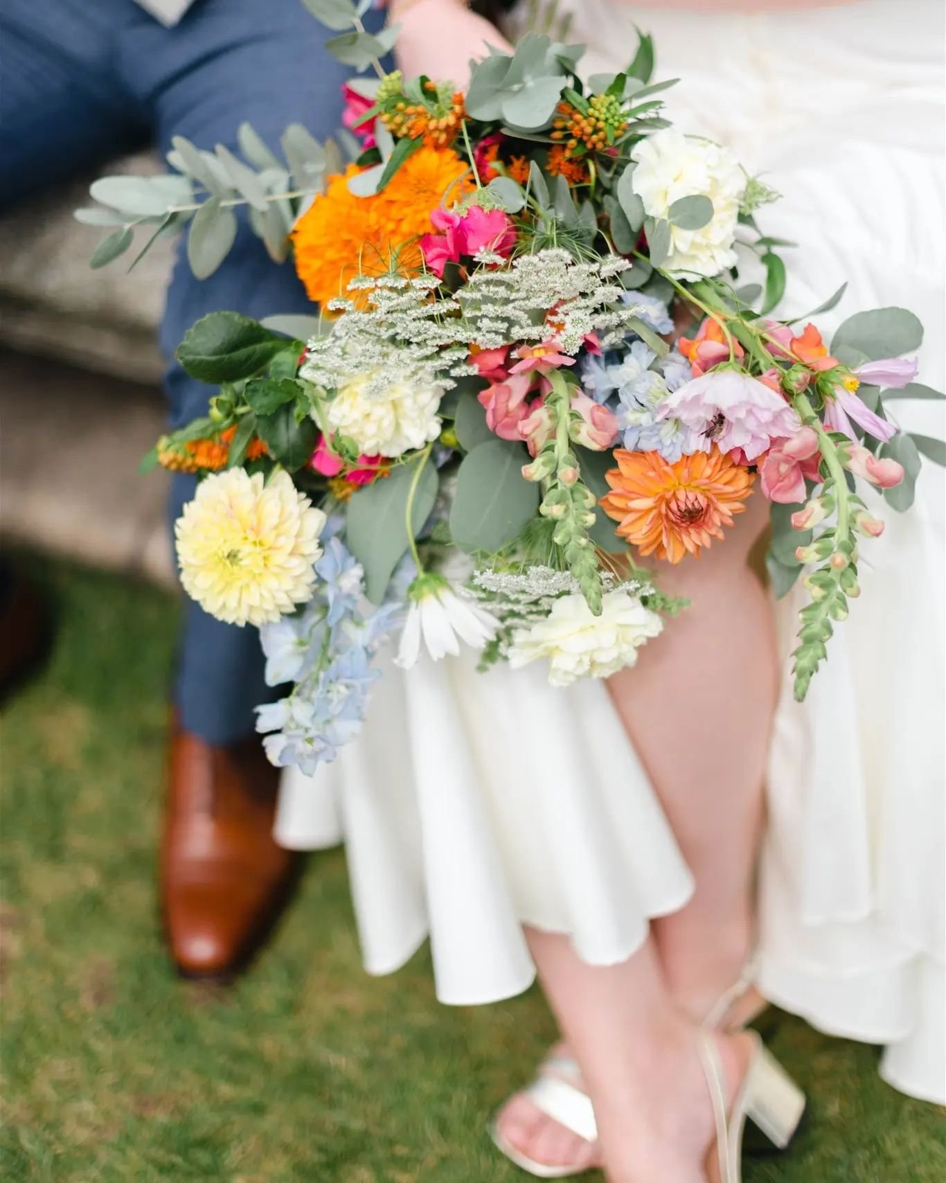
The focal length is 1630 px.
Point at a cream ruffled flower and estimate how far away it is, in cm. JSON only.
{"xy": [248, 546], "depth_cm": 79.3}
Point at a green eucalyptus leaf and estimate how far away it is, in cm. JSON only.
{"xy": [388, 522], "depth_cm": 81.5}
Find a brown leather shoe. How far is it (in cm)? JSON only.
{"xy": [220, 855], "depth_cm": 115.9}
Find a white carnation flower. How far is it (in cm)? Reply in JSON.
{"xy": [586, 638], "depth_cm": 79.1}
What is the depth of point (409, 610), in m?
0.82
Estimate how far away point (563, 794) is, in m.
0.88
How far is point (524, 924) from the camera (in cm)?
96.2
